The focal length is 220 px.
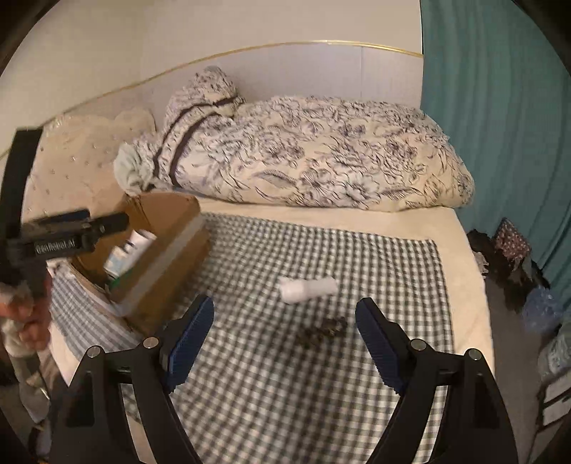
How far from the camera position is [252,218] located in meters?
0.598

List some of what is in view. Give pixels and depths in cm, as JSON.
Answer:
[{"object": "white tube", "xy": [307, 289], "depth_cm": 38.3}]

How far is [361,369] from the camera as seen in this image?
284 mm

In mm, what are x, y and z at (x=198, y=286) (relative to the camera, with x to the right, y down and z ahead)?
(-182, 98, 432)

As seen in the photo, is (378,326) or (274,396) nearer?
(378,326)

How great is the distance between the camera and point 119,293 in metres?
0.246

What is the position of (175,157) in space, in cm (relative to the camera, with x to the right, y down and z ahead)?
(-36.5, -27.1, 62.7)

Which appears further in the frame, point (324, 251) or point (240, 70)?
point (240, 70)

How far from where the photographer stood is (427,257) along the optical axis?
0.420 metres

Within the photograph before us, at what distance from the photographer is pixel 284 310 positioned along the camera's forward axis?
1.268 feet

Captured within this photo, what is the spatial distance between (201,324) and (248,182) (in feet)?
1.814

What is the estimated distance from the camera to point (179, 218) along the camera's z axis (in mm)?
380

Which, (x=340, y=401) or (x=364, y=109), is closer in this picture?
(x=340, y=401)

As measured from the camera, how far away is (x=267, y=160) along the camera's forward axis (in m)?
0.589

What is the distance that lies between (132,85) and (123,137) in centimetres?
53.1

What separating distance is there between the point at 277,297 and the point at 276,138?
0.458 metres

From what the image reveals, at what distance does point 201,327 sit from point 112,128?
5.941 ft

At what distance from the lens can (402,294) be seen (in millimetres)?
369
